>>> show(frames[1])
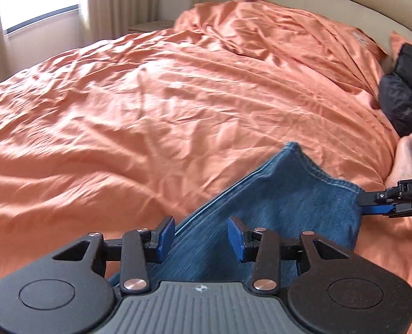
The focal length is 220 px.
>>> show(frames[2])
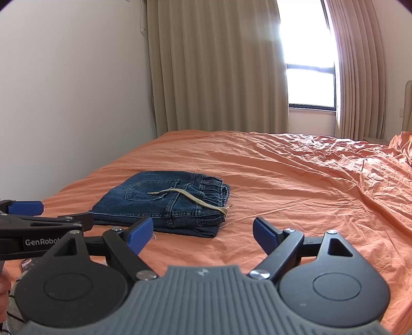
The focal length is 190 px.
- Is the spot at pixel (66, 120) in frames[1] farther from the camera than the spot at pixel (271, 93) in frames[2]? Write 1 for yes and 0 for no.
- 0
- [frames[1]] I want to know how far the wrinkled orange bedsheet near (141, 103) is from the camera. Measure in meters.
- 0.386 m
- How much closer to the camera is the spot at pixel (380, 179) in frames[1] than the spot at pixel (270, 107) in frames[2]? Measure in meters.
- 1.345 m
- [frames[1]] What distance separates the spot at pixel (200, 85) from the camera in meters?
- 0.452 m
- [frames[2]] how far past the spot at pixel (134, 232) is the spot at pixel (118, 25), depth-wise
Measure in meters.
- 1.114 m
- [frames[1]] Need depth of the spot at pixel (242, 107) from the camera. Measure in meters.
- 0.401 m
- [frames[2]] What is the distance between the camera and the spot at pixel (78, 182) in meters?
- 0.634 m
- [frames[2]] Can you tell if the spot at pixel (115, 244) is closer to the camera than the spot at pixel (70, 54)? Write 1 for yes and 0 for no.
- 1
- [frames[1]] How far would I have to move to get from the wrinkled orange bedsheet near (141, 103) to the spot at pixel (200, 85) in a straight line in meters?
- 0.141 m
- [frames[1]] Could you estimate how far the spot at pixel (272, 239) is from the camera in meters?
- 0.090 m
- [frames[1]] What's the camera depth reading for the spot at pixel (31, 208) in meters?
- 0.200 m
